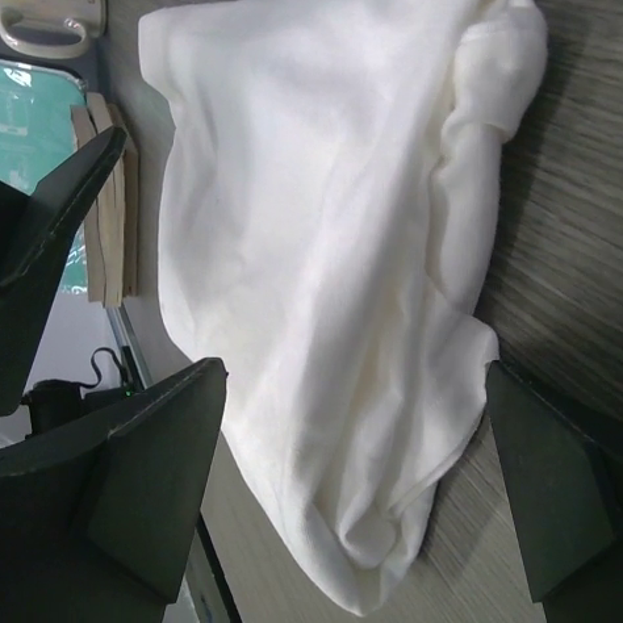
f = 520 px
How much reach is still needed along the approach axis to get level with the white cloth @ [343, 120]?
6.3 centimetres
